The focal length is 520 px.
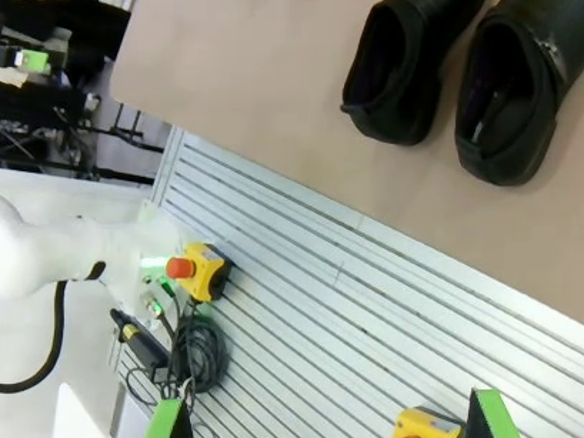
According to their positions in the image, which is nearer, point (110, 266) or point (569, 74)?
point (569, 74)

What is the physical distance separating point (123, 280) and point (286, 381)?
1.175 ft

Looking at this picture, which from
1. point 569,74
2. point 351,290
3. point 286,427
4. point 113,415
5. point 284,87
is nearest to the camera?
point 569,74

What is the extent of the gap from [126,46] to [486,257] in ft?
2.701

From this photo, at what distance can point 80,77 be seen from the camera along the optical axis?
3.126m

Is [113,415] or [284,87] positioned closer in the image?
[284,87]

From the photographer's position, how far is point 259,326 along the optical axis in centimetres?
85.0

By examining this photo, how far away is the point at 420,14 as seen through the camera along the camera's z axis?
439mm

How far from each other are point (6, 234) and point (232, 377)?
0.452 metres

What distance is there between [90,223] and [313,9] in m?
0.532

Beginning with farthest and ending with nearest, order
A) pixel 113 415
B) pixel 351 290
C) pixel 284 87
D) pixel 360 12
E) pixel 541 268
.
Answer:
pixel 113 415 > pixel 351 290 > pixel 284 87 > pixel 360 12 > pixel 541 268

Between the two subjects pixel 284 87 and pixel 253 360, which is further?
pixel 253 360

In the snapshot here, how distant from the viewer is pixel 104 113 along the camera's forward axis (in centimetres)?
289.4

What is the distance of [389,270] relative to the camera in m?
0.694

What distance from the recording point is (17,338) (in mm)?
1795

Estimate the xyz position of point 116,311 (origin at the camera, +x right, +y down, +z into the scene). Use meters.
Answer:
(-0.404, 0.207, 1.133)

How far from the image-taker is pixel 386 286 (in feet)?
2.277

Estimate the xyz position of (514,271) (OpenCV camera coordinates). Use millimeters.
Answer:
(205, 47, 448)

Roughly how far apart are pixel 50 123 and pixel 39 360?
156.2 centimetres

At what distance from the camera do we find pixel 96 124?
2965mm

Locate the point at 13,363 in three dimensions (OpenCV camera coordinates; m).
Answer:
(-1.116, 0.550, 1.812)

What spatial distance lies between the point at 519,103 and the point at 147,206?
833 mm

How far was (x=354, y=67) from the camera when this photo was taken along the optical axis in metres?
0.492
